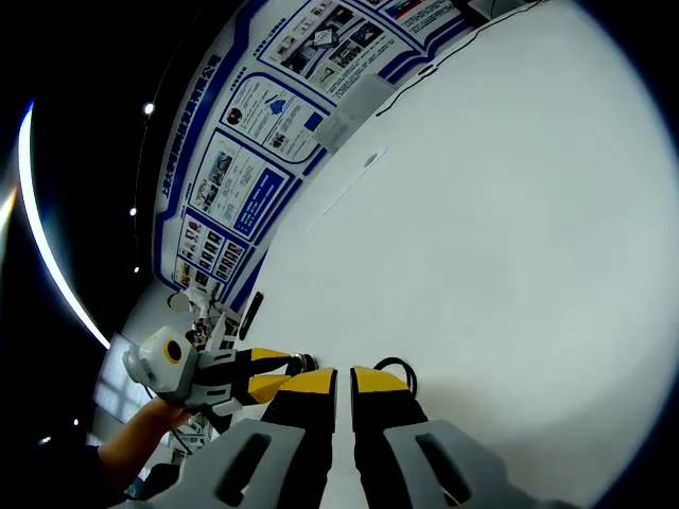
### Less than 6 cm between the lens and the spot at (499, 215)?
no

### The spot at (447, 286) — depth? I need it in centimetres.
14.4 cm

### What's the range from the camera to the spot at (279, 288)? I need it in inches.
20.1 in

